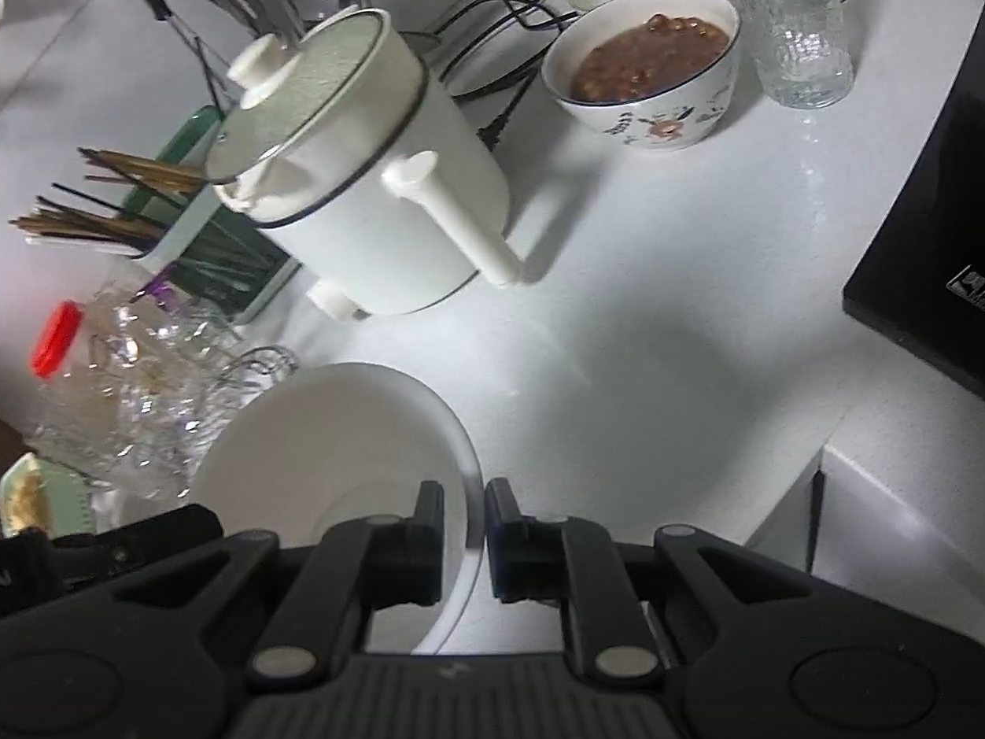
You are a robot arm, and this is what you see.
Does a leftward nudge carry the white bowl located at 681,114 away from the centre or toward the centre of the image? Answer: toward the centre
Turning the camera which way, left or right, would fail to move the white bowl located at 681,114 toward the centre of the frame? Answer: left
